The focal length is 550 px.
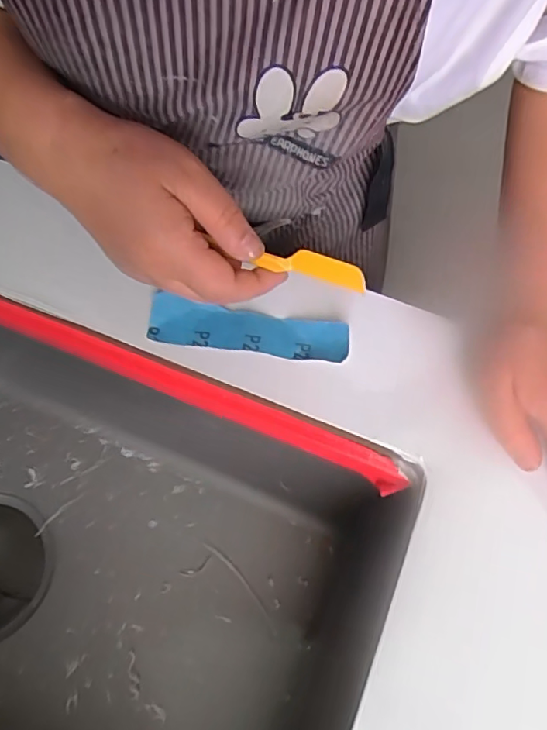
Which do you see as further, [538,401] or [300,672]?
[300,672]

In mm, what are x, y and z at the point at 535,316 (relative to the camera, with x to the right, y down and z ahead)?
(163, -30, 343)

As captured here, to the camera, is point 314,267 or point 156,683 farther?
point 156,683

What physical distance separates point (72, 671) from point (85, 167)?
0.427m

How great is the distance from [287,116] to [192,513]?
370 millimetres

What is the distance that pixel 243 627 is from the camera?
0.494 meters

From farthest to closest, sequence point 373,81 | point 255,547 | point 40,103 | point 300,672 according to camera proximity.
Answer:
point 255,547, point 300,672, point 373,81, point 40,103

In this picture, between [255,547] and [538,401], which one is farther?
[255,547]

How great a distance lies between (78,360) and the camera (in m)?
0.581

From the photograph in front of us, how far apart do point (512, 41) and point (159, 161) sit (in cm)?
20.1

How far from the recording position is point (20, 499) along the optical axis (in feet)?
1.774

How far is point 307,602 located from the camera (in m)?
0.496

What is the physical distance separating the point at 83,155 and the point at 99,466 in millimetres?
343

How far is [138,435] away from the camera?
55.8 centimetres

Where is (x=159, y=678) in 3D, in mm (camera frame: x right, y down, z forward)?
(-99, 273, 478)

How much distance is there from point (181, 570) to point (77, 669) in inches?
4.64

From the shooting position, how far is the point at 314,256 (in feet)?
1.031

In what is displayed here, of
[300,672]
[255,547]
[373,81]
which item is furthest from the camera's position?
[255,547]

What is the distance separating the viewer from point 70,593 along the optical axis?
50.4 cm

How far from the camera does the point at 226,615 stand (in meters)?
0.499

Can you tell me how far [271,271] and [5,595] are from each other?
3.345ft

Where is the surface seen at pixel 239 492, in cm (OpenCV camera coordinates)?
(-3.3, 12.5, 54.1)

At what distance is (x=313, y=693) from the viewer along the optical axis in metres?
0.454
